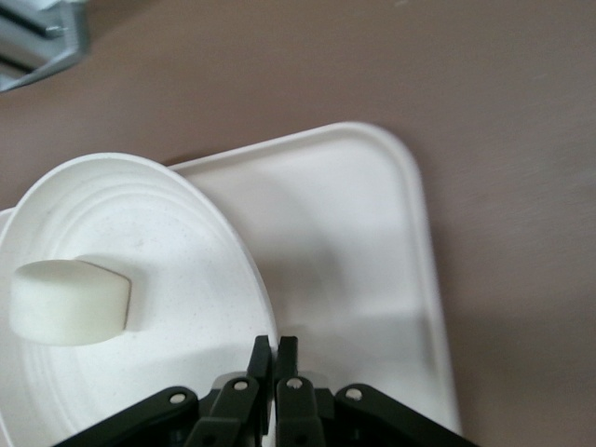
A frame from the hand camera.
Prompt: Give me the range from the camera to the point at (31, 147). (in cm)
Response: 26.2 cm

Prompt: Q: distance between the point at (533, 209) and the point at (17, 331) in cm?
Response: 23.8 cm

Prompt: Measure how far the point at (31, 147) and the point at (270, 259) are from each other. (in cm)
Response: 20.9 cm

